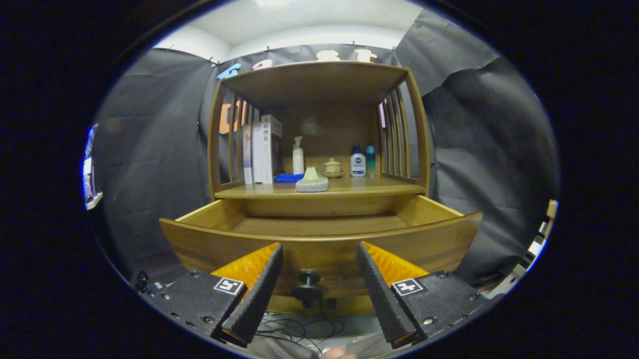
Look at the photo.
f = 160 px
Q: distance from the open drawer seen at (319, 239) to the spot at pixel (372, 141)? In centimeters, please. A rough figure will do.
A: Close to 61 cm.
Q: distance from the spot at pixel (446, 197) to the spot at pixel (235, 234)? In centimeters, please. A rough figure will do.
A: Close to 101 cm.
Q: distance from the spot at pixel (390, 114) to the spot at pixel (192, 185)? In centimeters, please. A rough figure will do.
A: Close to 136 cm.
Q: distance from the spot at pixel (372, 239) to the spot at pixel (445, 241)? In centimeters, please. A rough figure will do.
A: Close to 12 cm.
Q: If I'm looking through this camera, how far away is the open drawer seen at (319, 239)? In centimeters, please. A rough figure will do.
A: Maybe 16 cm.
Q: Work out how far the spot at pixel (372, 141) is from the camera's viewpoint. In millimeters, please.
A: Roughly 661 mm from the viewpoint.
